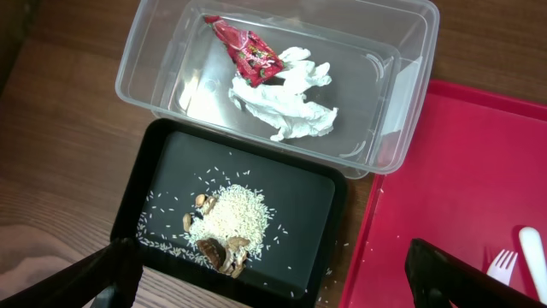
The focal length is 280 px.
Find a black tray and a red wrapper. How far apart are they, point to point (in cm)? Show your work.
Black tray: at (183, 151), depth ≈ 39.2 cm
Red wrapper: at (259, 64), depth ≈ 36.2 cm
Difference in the image plane ≈ 15.7 cm
Depth difference = 39.2 - 36.2 = 3.0 cm
Total distance = sqrt(difference in the image plane^2 + depth difference^2) = sqrt(15.7^2 + 3.0^2) = 16.0 cm
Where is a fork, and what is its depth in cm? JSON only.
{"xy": [500, 269], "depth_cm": 33.3}
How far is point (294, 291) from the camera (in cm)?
36.0
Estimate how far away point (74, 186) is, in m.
0.407
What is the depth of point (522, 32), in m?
0.369
